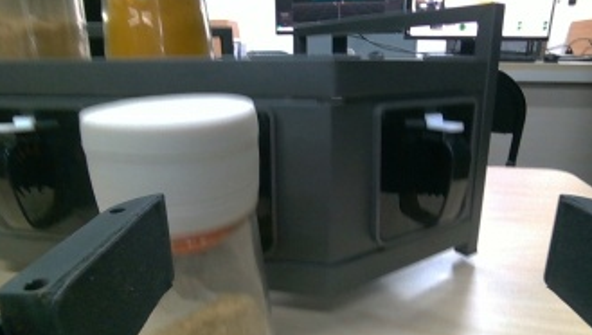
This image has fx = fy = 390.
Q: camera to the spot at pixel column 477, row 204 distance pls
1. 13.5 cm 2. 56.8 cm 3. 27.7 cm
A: 3
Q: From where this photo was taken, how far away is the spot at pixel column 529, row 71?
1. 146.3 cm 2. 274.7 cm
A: 1
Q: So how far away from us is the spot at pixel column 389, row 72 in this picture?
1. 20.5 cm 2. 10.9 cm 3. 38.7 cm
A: 1
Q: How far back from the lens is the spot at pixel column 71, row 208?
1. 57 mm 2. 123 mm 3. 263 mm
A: 3
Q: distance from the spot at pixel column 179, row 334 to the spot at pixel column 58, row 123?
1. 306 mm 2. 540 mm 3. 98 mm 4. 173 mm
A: 4
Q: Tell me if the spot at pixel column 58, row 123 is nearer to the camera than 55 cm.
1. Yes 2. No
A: 1
